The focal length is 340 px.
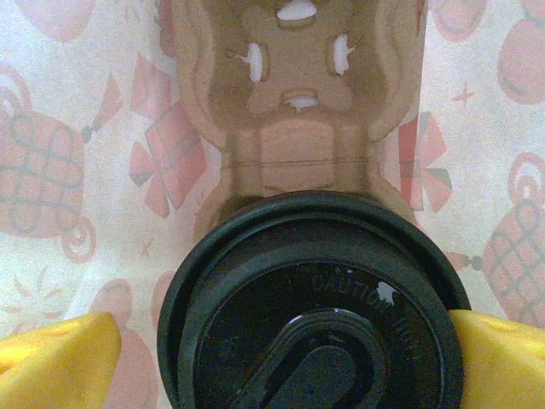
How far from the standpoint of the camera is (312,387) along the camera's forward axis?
0.08 m

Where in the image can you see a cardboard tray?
(298, 94)

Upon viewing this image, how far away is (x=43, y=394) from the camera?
66mm

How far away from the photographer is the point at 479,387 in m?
0.08

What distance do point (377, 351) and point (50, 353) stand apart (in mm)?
71

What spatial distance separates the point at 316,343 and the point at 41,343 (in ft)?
0.20

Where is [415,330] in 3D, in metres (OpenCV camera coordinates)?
(0.034, 0.030, 0.079)

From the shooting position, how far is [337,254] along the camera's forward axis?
8.0 centimetres

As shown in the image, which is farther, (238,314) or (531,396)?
(238,314)

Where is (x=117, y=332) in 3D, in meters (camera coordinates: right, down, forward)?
(-0.045, 0.037, 0.096)

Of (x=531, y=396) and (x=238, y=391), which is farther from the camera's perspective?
(x=238, y=391)

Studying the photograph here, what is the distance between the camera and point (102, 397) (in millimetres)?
87

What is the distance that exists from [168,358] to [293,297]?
0.163ft

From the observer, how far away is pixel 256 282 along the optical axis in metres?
0.08

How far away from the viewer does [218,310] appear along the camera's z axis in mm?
83

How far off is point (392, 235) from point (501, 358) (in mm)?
38

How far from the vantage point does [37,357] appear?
2.65 inches

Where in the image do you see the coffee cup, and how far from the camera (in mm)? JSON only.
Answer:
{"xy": [311, 302], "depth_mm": 80}

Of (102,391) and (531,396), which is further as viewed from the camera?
(102,391)
